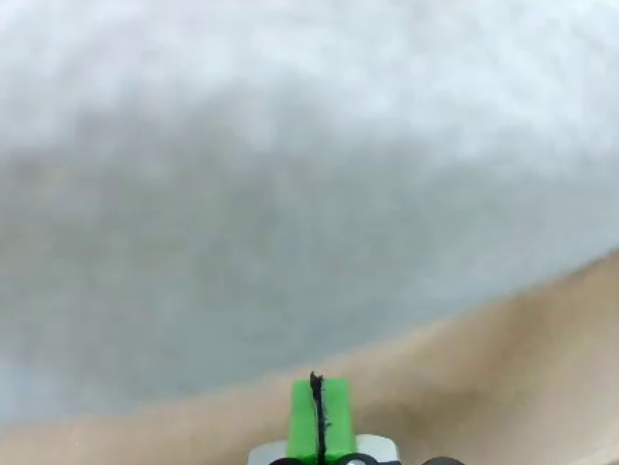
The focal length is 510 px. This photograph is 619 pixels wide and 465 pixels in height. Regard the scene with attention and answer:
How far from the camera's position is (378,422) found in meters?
0.26

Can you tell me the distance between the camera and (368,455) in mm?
104

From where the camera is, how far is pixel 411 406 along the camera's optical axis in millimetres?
266

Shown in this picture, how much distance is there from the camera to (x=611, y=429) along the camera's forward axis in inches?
9.70

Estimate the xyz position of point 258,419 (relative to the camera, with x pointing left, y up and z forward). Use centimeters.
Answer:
(2.7, -10.3, 26.7)

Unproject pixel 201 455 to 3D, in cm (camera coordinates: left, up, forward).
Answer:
(5.8, -12.1, 25.3)

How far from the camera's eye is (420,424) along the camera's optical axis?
25.9cm

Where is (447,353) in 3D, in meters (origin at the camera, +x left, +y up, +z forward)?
(-0.082, -0.070, 0.287)

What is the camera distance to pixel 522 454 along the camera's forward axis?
0.24 meters

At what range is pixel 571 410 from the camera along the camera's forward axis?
0.26m

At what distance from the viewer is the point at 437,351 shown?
11.34 inches

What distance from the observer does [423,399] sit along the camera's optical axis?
26.9cm
